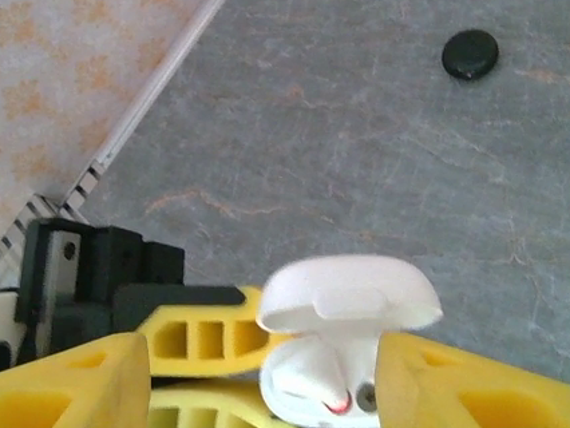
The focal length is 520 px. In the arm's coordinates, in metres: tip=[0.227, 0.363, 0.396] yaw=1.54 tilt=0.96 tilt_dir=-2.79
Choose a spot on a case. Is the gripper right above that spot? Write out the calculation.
Case: pixel (329, 385)
Going straight down, the gripper lands at: (342, 364)
Error right in the image ≈ -0.003 m
Error up in the image ≈ -0.005 m
Image right, in the arm's axes = (cos(yaw), sin(yaw)) = (cos(1.54), sin(1.54)) = (0.031, 1.000)
Image up, in the arm's axes = (-sin(yaw), cos(yaw)) = (-1.000, 0.031)
Move = error right * image right + error up * image up = -0.003 * (0.031, 1.000) + (-0.005) * (-1.000, 0.031) = (0.005, -0.003) m
New position = tip + move = (0.227, 0.363) + (0.005, -0.003) = (0.232, 0.360) m
Distance to move = sqrt(0.005^2 + (-0.003)^2) = 0.006 m
Lined up (within 0.02 m)? 0.006 < 0.02, so yes
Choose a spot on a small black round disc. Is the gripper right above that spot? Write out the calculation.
Small black round disc: pixel (470, 55)
Going straight down, the gripper lands at: (342, 364)
Error right in the image ≈ 0.029 m
Error up in the image ≈ 0.270 m
Image right, in the arm's axes = (cos(yaw), sin(yaw)) = (cos(1.54), sin(1.54)) = (0.031, 1.000)
Image up, in the arm's axes = (-sin(yaw), cos(yaw)) = (-1.000, 0.031)
Move = error right * image right + error up * image up = 0.029 * (0.031, 1.000) + 0.270 * (-1.000, 0.031) = (-0.269, 0.037) m
New position = tip + move = (0.227, 0.363) + (-0.269, 0.037) = (-0.042, 0.400) m
Distance to move = sqrt((-0.269)^2 + 0.037^2) = 0.272 m
Lined up (within 0.02 m)? 0.272 >= 0.02, so no
